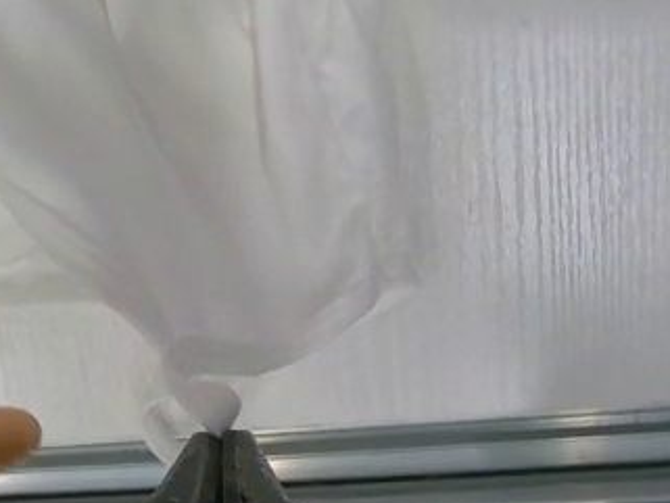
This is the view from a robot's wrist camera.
The spot at (579, 124) has a depth from the camera of two hundred forty-three millimetres.
Out of the spot at (656, 138) and the spot at (111, 72), the one further from the camera is the spot at (656, 138).
From the spot at (579, 124) to the spot at (345, 293) it is eighty millimetres.
The camera sees the spot at (460, 299) at a depth of two hundred fifty millimetres.
